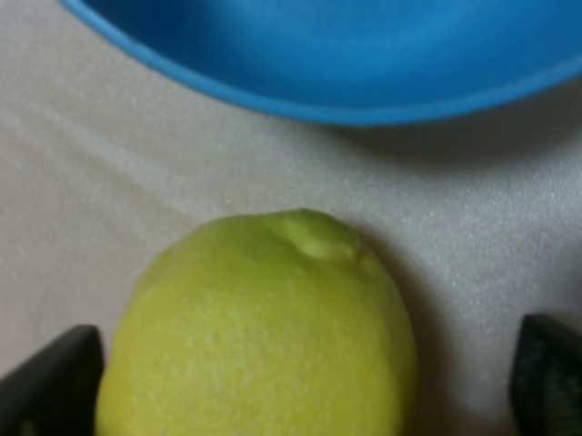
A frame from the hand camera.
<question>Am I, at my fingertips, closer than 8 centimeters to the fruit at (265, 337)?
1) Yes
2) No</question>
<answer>1</answer>
